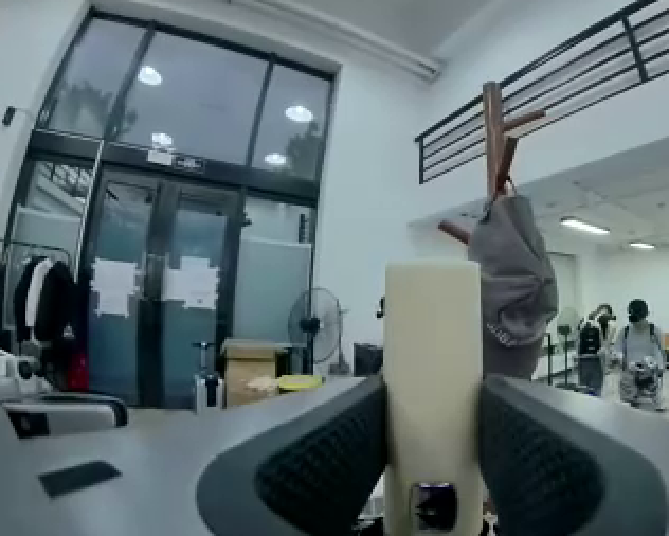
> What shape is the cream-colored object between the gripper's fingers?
It looks like an upright rectangular block with slightly rounded top corners.
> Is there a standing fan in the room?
Yes, a standing fan is near the glass doors.
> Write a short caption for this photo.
Gripper view of a room with tall glass doors
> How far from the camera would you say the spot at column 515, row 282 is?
0.32 metres.
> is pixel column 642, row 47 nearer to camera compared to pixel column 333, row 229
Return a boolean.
True
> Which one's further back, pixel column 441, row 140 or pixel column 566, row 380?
Pixel column 566, row 380.
